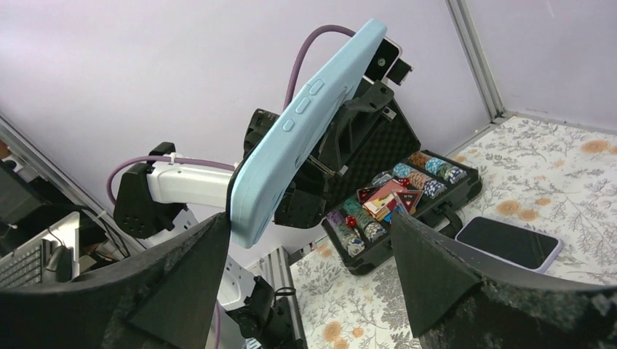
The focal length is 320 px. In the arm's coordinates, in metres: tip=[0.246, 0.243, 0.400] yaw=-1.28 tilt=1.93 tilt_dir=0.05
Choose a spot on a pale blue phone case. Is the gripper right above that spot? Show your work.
Pale blue phone case: pixel (281, 152)
Where the gripper would land: (309, 216)
Gap right in the image ≈ 0.007 m, after correcting for the viewing angle (in raw pixels, the point is left of the landing spot)
Gap up in the image ≈ -0.003 m
Image right, in the arm's axes = (cos(yaw), sin(yaw)) = (cos(-1.28), sin(-1.28)) = (0.287, -0.958)
Image up, in the arm's axes = (-sin(yaw), cos(yaw)) = (0.958, 0.287)
Move = gap right × image right + gap up × image up = 0.007 × (0.287, -0.958) + (-0.003) × (0.958, 0.287) = (-0.001, -0.008) m
Target = tip + move = (0.246, 0.243) + (-0.001, -0.008) = (0.245, 0.235) m
Distance to move = √((-0.001)² + (-0.008)²) = 0.008 m
Lined up (within 0.02 m)? 0.008 < 0.02, so yes
